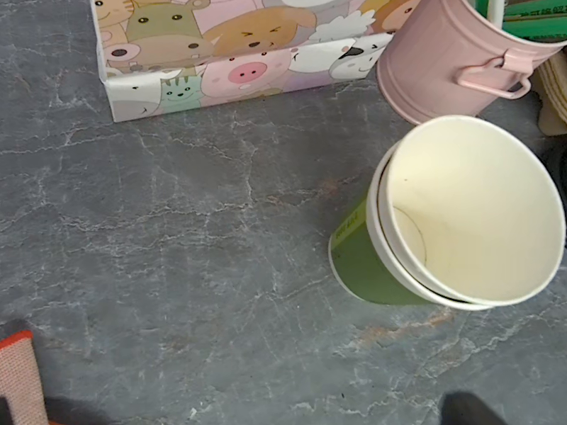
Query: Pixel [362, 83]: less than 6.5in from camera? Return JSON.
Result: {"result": false}
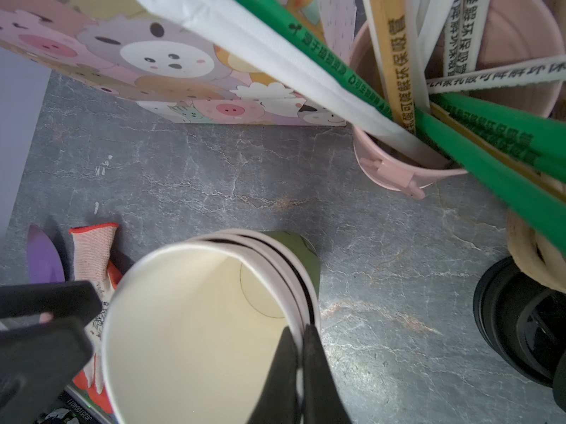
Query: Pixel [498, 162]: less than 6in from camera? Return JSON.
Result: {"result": true}
